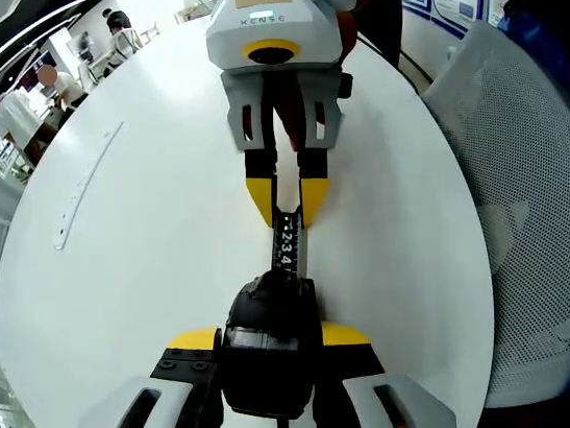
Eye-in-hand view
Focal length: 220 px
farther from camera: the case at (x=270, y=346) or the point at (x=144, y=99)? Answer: The point at (x=144, y=99)
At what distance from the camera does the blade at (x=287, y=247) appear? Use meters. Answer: ~0.187 m
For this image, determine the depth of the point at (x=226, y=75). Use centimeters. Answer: ~13.6 cm
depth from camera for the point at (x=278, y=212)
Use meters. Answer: ~0.200 m
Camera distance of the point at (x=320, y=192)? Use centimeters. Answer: ~17.3 cm
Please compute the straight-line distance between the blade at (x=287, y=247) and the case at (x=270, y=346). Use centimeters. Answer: ~10.9 cm
